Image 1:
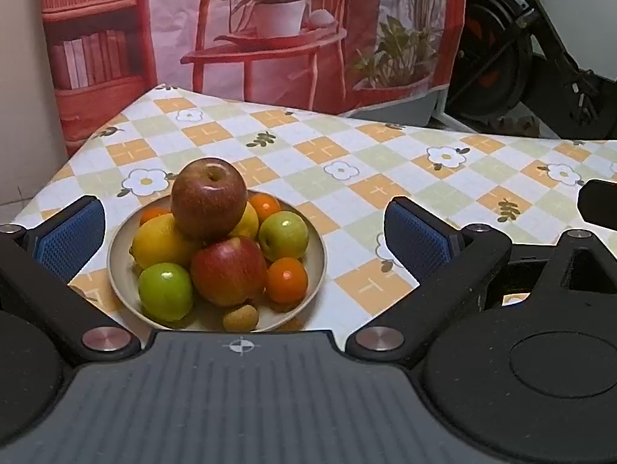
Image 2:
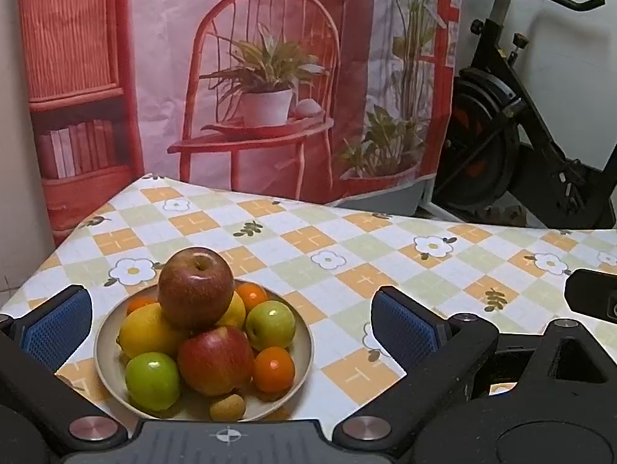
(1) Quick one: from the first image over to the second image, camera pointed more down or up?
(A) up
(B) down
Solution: (A)
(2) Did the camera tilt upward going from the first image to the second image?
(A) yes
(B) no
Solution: (A)
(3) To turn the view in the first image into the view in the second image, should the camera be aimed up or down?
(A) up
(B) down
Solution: (A)
